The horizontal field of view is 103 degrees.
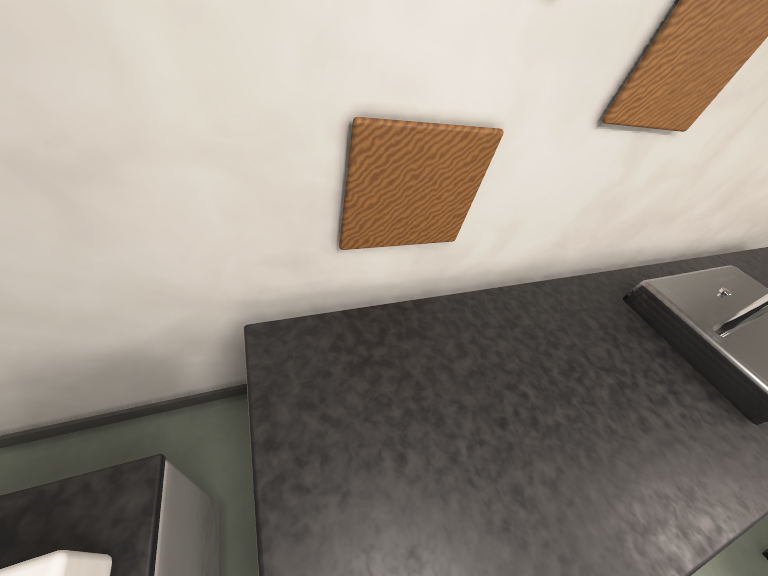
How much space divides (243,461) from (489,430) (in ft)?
4.339

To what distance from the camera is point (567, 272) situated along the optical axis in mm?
2134

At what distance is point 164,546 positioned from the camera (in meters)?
0.822

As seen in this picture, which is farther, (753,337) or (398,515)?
(753,337)

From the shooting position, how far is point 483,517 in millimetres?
853

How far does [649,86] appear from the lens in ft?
3.690

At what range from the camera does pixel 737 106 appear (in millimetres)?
1433

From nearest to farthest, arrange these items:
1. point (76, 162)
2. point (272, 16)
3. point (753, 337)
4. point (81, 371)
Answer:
point (272, 16), point (76, 162), point (81, 371), point (753, 337)

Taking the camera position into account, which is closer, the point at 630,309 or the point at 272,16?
the point at 272,16

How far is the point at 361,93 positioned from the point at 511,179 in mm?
752

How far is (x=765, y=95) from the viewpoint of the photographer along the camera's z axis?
1.440 m

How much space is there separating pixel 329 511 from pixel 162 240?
37.68 inches

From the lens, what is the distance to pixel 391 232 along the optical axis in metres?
1.243

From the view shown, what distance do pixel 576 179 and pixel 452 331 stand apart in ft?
3.089

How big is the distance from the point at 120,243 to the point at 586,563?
1634 mm

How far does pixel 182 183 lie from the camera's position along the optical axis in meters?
0.890

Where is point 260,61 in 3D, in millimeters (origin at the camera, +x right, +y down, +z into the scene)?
(-299, -549, 744)

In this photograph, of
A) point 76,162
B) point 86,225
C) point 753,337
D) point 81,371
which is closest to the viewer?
point 76,162

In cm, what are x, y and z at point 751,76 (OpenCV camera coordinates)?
(158.0, -90.9, 131.9)

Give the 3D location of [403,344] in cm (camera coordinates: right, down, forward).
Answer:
(7.6, 21.9, 119.2)

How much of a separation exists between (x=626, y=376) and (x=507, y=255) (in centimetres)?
77.8

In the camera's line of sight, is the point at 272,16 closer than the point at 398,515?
Yes

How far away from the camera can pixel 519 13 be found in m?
0.850
